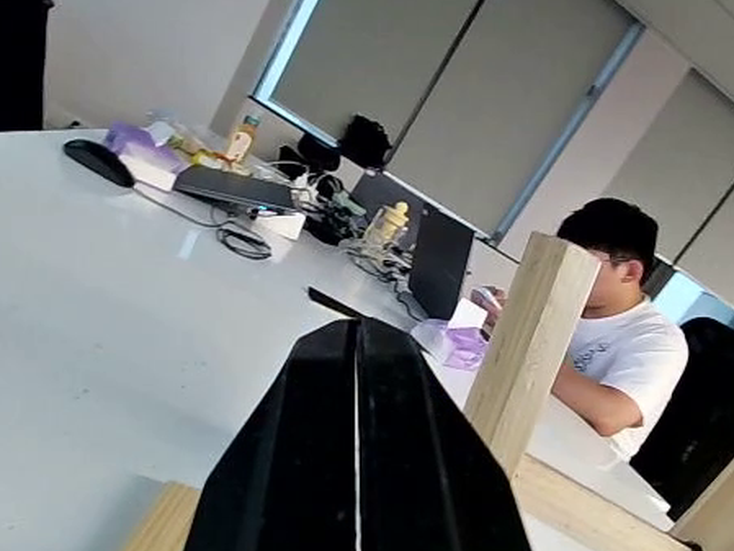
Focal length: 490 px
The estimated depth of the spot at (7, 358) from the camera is 11.4in.
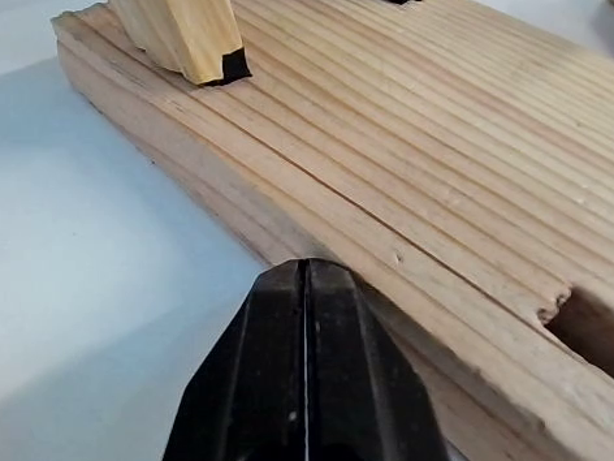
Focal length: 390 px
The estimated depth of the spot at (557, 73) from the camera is 5.4in.
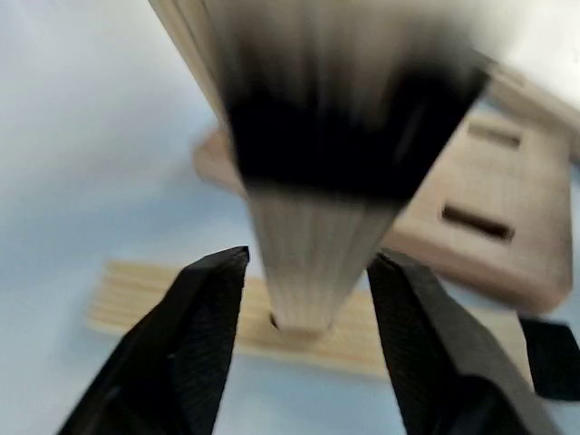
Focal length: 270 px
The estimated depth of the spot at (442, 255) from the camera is 6.1in.
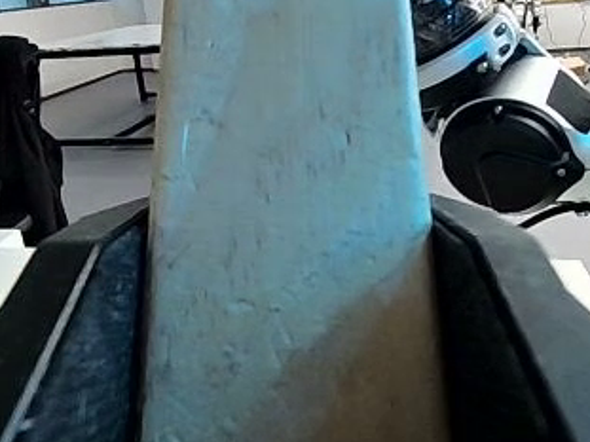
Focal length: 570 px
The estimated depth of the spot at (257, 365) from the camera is 2.8in.
